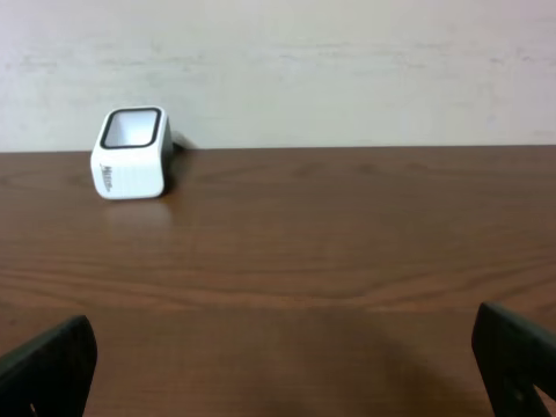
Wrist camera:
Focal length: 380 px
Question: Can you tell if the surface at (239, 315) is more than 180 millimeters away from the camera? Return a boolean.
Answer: true

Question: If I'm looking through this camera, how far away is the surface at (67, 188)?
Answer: approx. 51.5 centimeters

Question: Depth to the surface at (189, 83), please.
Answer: approx. 55.5 centimeters

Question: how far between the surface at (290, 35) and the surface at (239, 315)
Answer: approx. 38.3 centimeters

